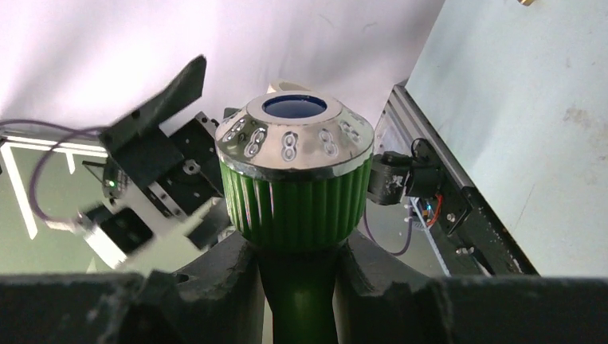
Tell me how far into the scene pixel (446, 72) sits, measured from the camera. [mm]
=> About 650 millimetres from the camera.
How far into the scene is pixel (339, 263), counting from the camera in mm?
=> 93 millimetres from the camera.
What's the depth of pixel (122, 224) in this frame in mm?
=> The depth is 301 millimetres.
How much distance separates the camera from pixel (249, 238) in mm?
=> Its depth is about 81 millimetres.
